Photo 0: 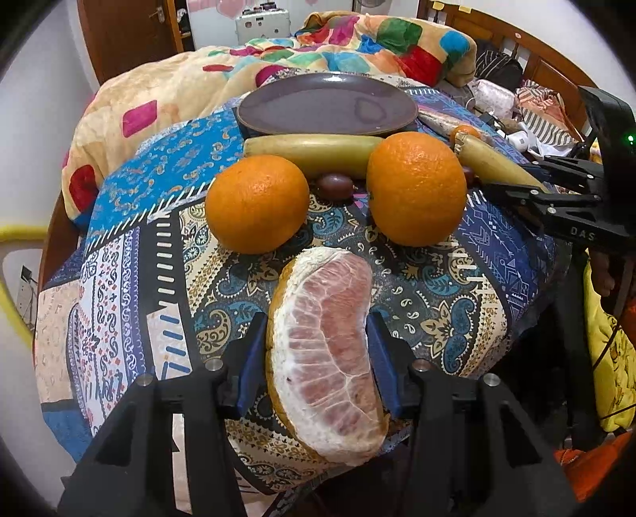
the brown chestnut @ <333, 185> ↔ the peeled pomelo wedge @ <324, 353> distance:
4 inches.
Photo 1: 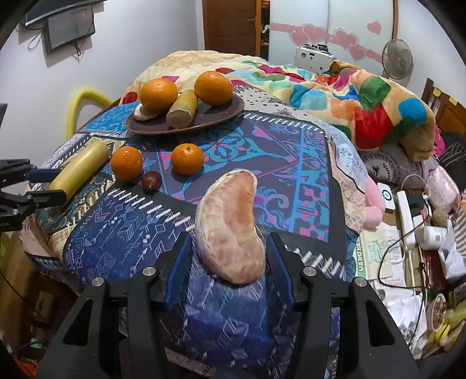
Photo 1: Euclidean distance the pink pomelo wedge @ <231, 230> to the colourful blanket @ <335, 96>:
24 inches.
